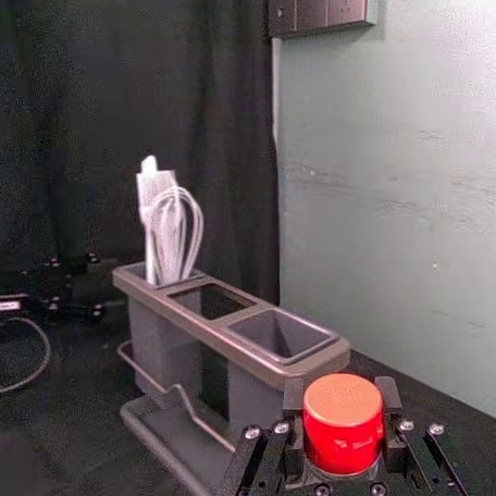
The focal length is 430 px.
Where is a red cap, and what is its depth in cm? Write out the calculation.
Pixel: (343, 422)
Endpoints: (304, 424), (384, 424)
Apparent size = 384 − 304 = 80 px
True size ≈ 2.5 cm
Depth = focal length × true size / apparent size = 430 × 2.5 / 80 = 13.4 cm
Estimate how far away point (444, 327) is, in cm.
80.1
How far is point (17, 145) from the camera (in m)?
0.764
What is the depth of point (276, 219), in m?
1.046
